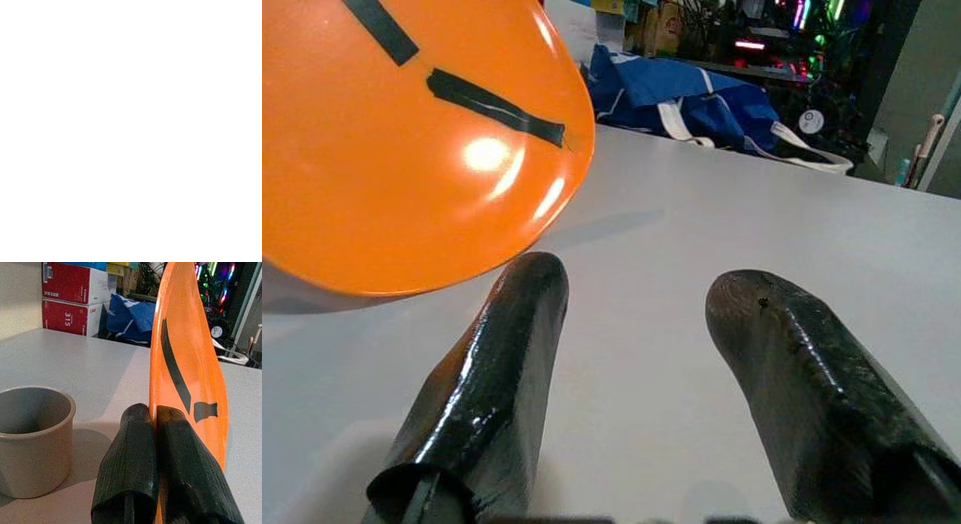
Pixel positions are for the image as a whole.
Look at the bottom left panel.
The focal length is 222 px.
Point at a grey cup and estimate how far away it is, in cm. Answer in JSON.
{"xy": [26, 437], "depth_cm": 16.8}
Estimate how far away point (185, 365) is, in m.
0.173
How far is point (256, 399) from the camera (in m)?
0.487
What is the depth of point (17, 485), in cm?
19.3
